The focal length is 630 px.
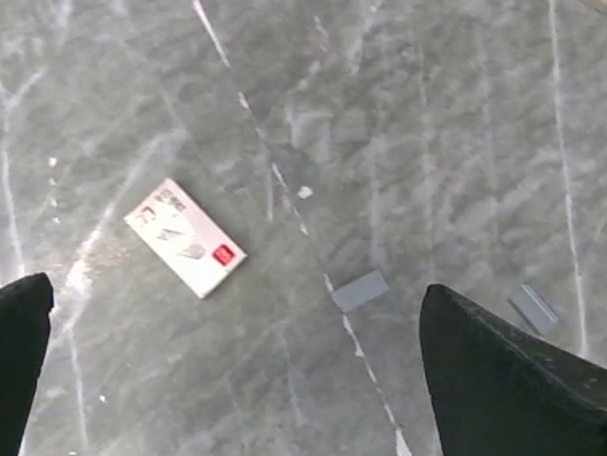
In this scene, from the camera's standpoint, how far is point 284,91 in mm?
326

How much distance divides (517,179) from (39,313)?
26.7 cm

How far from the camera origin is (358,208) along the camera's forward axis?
12.84 inches

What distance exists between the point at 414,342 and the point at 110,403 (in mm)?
154

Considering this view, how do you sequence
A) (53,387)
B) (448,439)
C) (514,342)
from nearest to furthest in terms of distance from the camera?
(514,342), (448,439), (53,387)

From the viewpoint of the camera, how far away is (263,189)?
0.32 meters

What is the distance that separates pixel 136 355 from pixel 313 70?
171 mm

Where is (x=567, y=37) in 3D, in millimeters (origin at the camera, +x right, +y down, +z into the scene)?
(143, -103, 349)

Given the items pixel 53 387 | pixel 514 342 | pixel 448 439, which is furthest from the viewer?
pixel 53 387

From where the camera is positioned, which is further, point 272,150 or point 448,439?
point 272,150

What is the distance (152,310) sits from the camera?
0.31 metres

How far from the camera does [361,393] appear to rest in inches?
12.56

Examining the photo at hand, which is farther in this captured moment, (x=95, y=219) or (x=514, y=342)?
(x=95, y=219)

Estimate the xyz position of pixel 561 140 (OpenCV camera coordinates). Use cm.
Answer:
(13.6, -4.6, 34.3)

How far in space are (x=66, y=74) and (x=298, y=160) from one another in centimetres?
12.6

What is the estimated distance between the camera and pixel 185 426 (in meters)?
0.31

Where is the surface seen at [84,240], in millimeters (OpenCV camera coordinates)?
(-109, 6, 307)

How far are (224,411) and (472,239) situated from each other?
154 millimetres

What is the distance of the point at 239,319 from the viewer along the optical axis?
31.4 centimetres

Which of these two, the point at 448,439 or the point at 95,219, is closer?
the point at 448,439

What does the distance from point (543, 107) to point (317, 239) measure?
141 millimetres

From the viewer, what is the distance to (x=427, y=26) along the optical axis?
0.34 meters

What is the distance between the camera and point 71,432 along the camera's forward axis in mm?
299
